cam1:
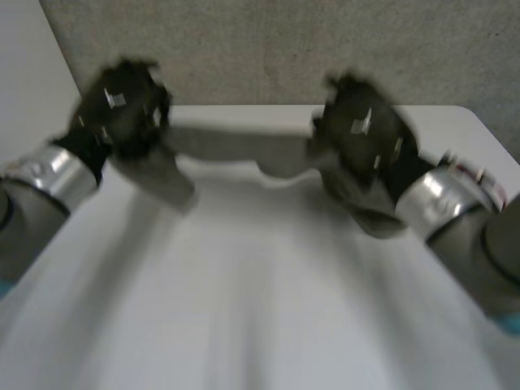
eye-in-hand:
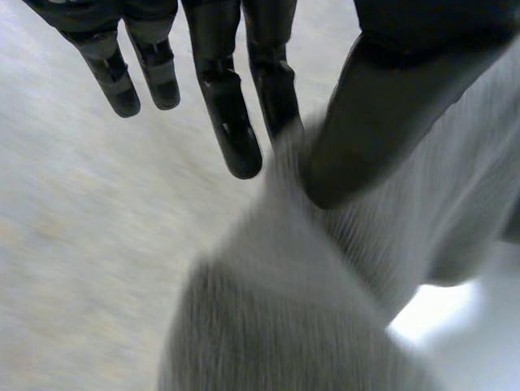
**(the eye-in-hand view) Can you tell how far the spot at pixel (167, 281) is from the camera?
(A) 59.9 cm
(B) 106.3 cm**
A

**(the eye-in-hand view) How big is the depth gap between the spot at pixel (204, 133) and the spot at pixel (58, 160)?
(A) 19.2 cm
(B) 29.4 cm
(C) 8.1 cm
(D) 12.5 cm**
D

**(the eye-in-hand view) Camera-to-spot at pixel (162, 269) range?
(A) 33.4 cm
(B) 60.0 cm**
B

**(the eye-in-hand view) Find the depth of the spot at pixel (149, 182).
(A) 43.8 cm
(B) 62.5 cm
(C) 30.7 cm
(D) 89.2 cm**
B

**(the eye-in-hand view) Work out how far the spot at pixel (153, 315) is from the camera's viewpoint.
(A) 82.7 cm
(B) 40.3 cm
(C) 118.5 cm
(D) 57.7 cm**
D

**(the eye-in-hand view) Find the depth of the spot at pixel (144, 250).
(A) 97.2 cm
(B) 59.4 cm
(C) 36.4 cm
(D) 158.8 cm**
B

